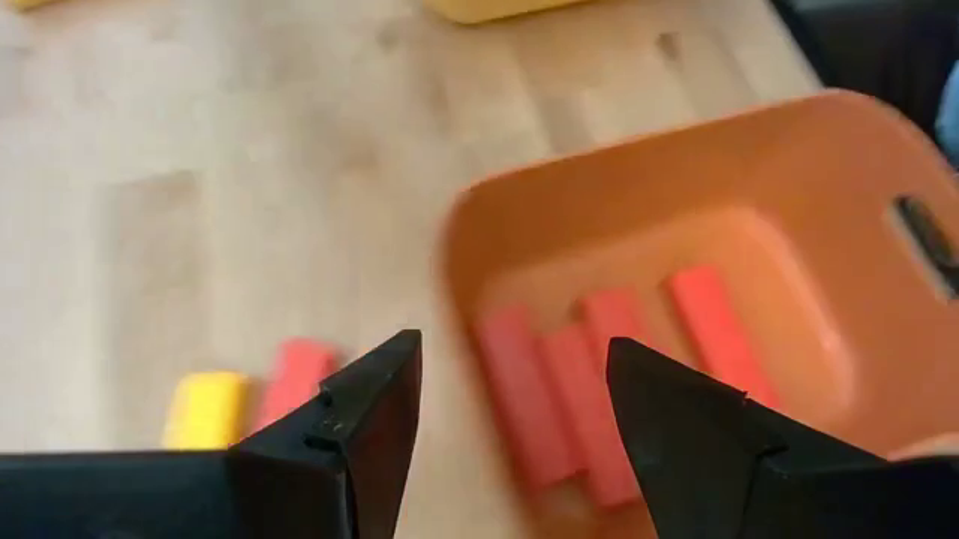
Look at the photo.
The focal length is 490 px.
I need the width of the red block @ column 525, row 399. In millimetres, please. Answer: 24 mm
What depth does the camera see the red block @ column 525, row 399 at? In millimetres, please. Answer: 205 mm
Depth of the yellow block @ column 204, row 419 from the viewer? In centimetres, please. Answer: 19.4 cm
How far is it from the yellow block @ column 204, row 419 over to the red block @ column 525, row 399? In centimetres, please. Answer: 13.0 cm
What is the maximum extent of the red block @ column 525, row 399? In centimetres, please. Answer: 7.4 cm
